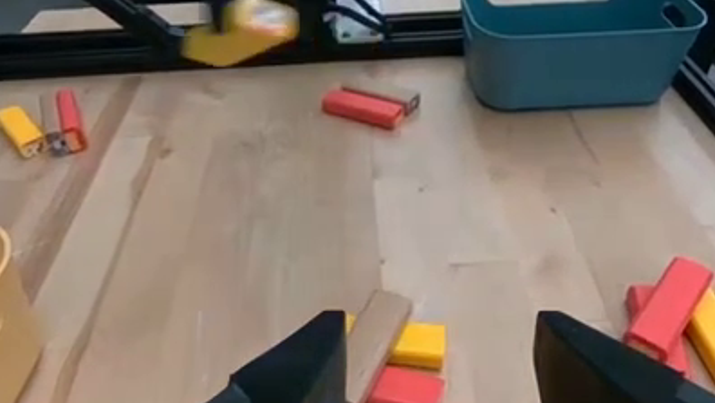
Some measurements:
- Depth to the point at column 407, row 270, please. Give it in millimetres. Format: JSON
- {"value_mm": 399}
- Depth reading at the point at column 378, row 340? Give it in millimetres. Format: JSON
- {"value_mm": 320}
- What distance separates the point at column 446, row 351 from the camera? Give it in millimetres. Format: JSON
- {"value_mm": 346}
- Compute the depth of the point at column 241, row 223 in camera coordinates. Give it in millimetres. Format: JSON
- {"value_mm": 445}
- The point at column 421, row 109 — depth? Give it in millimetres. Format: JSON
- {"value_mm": 561}
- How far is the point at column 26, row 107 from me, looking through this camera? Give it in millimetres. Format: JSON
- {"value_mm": 597}
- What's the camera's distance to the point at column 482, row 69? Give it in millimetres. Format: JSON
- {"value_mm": 532}
